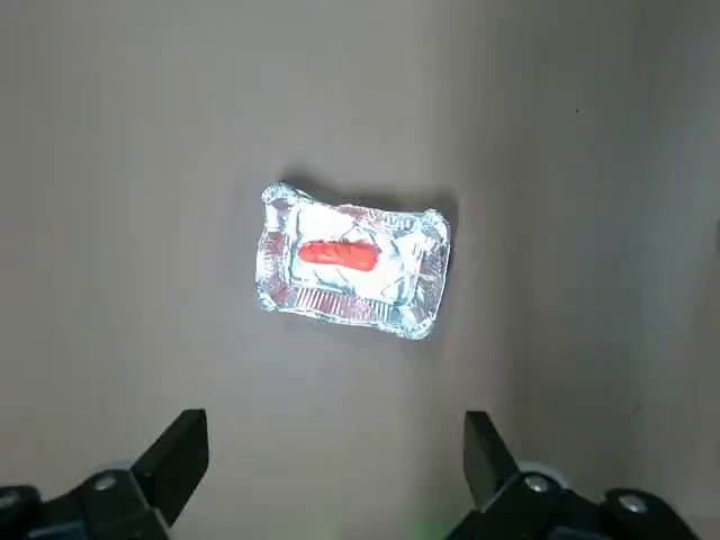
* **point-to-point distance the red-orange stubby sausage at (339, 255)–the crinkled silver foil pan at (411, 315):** 11 cm.
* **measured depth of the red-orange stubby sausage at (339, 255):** 53 cm.
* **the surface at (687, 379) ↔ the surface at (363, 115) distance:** 53 cm.
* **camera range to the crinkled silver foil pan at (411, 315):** 53 cm.
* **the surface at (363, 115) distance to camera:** 51 cm.
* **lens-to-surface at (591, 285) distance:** 54 cm.
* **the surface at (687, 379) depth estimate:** 56 cm.
